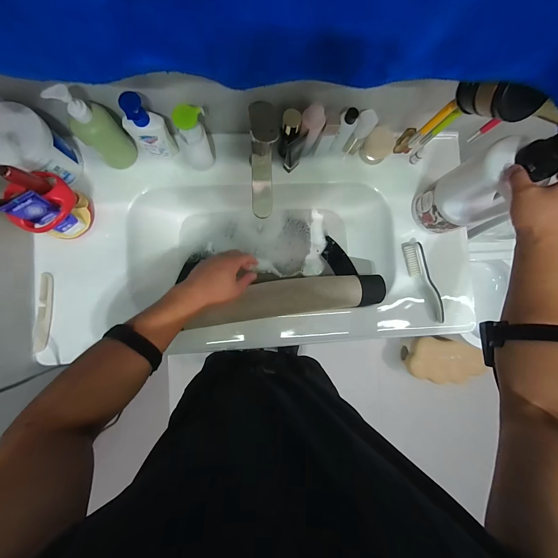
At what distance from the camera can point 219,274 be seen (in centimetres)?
45.5

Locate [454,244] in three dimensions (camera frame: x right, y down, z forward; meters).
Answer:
(0.431, -0.084, 0.659)

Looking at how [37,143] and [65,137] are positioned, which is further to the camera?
[65,137]

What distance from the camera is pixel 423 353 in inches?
56.26

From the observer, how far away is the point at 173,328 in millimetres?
400

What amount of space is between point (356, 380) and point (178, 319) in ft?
4.71

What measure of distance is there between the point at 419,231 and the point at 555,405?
466mm

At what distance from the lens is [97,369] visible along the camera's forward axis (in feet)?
1.05

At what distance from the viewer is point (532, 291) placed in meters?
0.36

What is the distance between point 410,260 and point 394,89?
1.182ft

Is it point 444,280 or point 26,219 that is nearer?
point 26,219

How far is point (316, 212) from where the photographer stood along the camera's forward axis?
2.460 feet

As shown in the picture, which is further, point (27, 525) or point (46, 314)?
point (46, 314)

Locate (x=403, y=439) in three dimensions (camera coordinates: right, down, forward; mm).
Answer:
(667, 858, 1441)

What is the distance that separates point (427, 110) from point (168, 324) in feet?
2.20

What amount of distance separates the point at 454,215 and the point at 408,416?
1270mm

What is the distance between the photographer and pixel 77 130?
0.48 metres

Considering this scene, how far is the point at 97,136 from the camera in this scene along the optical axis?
0.51 m

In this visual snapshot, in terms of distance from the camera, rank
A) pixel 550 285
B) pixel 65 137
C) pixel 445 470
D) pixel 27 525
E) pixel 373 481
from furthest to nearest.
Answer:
pixel 445 470 > pixel 65 137 > pixel 550 285 > pixel 373 481 > pixel 27 525

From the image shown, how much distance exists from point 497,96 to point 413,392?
4.699 ft

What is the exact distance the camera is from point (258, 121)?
49.8cm

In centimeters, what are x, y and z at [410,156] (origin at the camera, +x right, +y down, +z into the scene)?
(32.5, -30.5, 66.8)

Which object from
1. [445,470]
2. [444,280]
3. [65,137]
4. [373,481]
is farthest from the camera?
[445,470]
